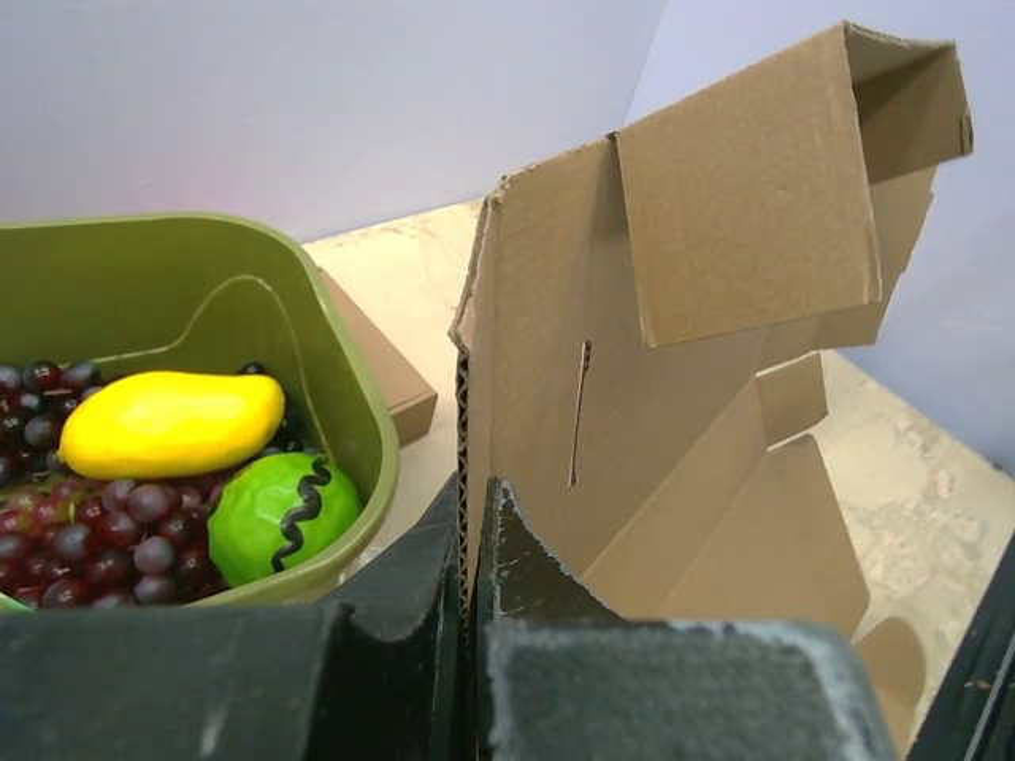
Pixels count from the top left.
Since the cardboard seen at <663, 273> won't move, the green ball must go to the right in the image to meet it.
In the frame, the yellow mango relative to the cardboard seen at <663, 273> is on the left.
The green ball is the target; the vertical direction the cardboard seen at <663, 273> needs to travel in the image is down.
